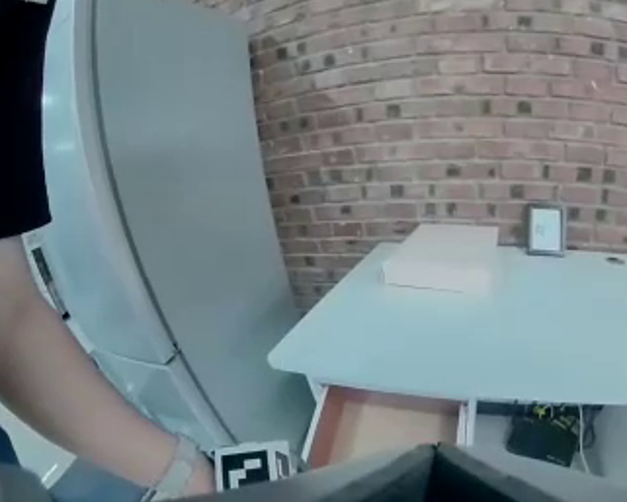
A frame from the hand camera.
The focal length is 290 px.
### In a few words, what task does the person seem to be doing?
Opening or closing a desk drawer

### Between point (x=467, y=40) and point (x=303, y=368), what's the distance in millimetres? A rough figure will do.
roughly 871 millimeters

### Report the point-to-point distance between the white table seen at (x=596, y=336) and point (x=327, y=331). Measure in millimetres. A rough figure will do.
roughly 493 millimeters

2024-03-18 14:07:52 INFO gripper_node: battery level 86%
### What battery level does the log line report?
The log line reports a battery level of 86%.

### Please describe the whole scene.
A white desk stands against a brick wall, with a flat white box and a small framed item on top, next to a tall grey cabinet or fridge. Below the desktop is an open drawer, and beside it a space holding a dark device with cables. On the left is a person's bare arm with a band on the wrist, near a black and white square marker.

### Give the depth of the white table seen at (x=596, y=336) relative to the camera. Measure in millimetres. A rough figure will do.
roughly 319 millimeters

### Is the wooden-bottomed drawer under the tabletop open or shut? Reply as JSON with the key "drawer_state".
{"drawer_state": "open"}

